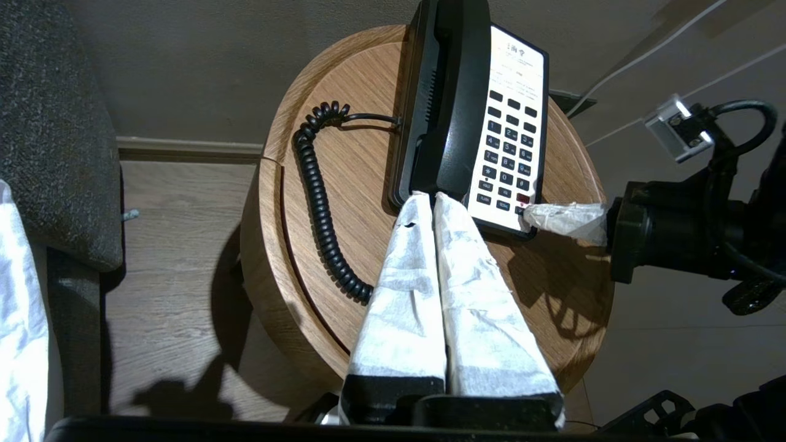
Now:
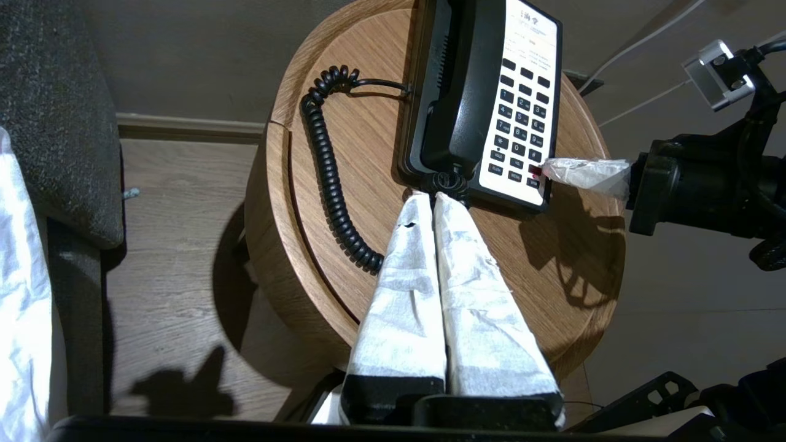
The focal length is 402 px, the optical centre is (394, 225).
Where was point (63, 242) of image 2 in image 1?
[62, 269]
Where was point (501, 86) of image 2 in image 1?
[488, 117]
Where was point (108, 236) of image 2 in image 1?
[107, 260]
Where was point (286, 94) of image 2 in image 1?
[278, 131]
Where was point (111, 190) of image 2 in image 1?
[110, 215]
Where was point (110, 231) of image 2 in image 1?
[109, 255]
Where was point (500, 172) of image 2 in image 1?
[488, 201]
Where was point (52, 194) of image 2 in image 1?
[51, 227]
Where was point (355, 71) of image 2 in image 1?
[345, 106]
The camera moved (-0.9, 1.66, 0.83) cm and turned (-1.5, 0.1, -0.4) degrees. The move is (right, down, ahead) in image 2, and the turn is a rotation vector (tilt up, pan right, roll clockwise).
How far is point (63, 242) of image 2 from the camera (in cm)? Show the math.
Same point in image 1: (62, 269)
Lens distortion: small
With the camera's turn undone = (62, 269) rotated by (1.5, -0.1, 0.4) degrees = (61, 256)
Disparity in y = 256 - 242 = 14 px
Pixels from centre = 256 - 225 = 31 px
Depth = (focal length · move down - pixels from centre · move ahead) / disparity = (402 · 1.66 - 31 · 0.83) / 14 = (667.32 - 25.73) / 14 = 641.59 / 14 = 45.8 cm
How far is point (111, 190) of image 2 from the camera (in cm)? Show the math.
Same point in image 1: (110, 215)
Lens distortion: small
With the camera's turn undone = (110, 215) rotated by (1.5, -0.1, 0.4) degrees = (109, 202)
Disparity in y = 202 - 190 = 12 px
Pixels from centre = 202 - 225 = -23 px
Depth = (focal length · move down - pixels from centre · move ahead) / disparity = (402 · 1.66 - (-23) · 0.83) / 12 = (667.32 - (-19.09)) / 12 = 686.41 / 12 = 57.2 cm
